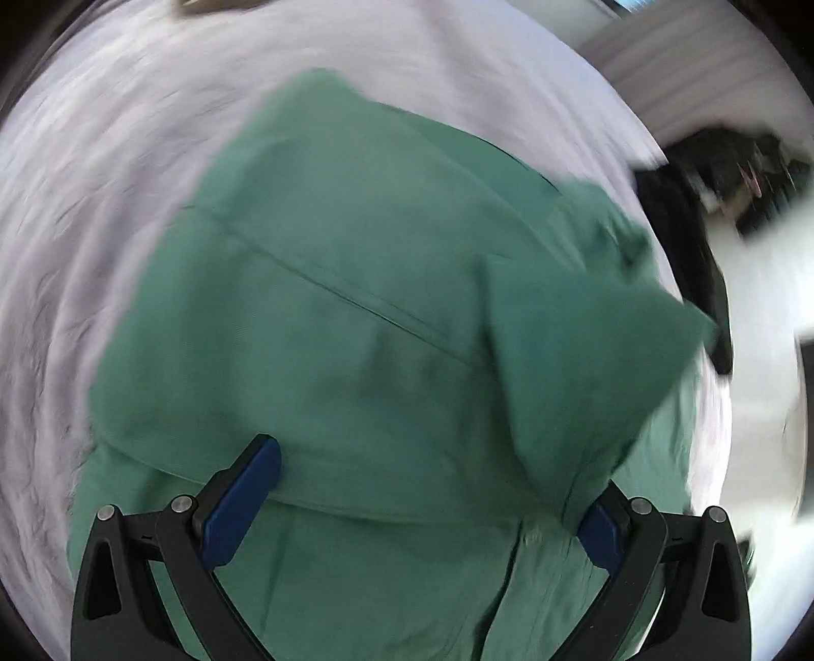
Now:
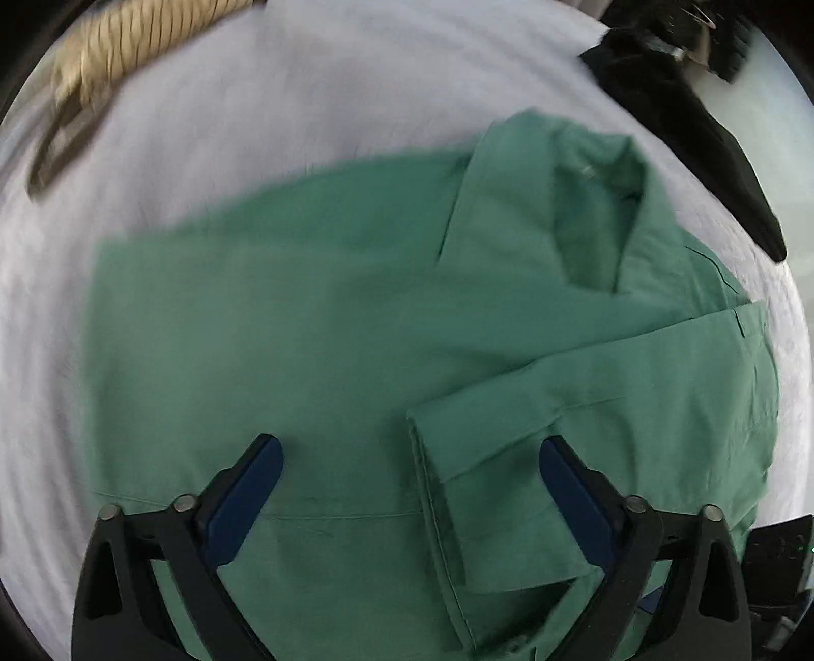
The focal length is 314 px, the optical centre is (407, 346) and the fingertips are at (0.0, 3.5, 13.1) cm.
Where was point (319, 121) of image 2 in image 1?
[478, 113]
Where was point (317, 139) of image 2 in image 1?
[471, 121]
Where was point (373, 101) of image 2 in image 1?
[512, 124]
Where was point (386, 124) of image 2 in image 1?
[516, 141]
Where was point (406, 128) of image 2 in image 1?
[527, 150]
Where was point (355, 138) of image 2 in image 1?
[496, 136]
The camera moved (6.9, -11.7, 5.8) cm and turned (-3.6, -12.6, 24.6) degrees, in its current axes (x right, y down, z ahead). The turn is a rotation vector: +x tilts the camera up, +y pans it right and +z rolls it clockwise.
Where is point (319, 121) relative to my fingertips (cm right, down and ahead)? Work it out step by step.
In image 1: (478, 113)
Lens distortion: too large to triangulate
Depth by eye ≈ 15.2 cm
Right of the camera ≈ -5.5 cm
Down from the camera ≈ -14.0 cm
From the fingertips = (right, down, depth) - fingertips = (-5.5, -14.0, 15.2) - (0.0, 3.5, 13.1) = (-5.5, -17.5, 2.1) cm
Between the fingers? no
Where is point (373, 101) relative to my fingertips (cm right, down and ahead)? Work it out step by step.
In image 1: (512, 124)
Lens distortion: too large to triangulate
Depth by eye ≈ 15.8 cm
Right of the camera ≈ -2.2 cm
Down from the camera ≈ -16.1 cm
From the fingertips = (right, down, depth) - fingertips = (-2.2, -16.1, 15.8) - (0.0, 3.5, 13.1) = (-2.2, -19.6, 2.7) cm
Between the fingers? no
